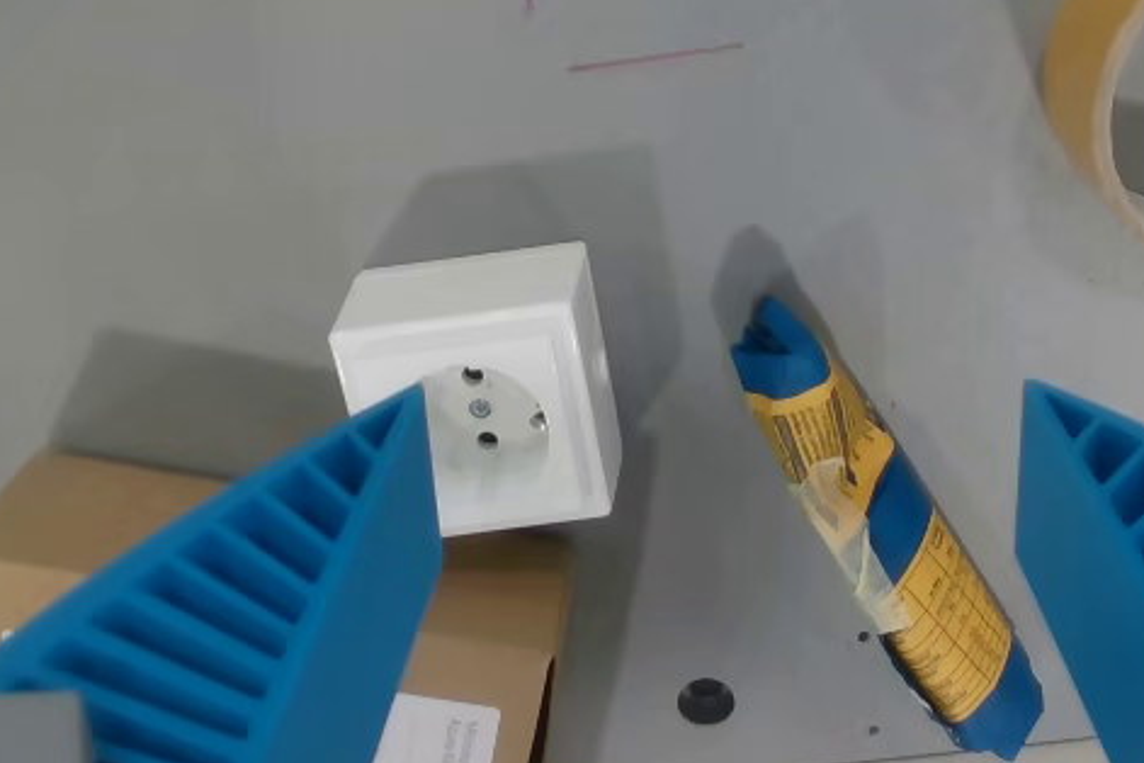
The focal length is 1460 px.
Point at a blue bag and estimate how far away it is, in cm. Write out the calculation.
Location: (880, 533)
Edge pixels: (749, 322), (1019, 749)
Size in pixels = sqrt((1019 - 749)^2 + (749 - 322)^2) = 505 px
True size ≈ 15.1 cm
Distance = focal length * true size / size in pixels = 1460 * 15.1 / 505 = 43.7 cm
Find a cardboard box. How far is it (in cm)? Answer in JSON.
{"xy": [81, 545], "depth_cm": 38.3}
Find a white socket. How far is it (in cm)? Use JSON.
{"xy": [491, 387], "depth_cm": 37.9}
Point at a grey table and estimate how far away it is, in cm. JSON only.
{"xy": [229, 59], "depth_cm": 37.5}
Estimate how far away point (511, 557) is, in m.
0.417
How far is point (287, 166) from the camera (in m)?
0.387
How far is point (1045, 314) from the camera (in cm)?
41.1
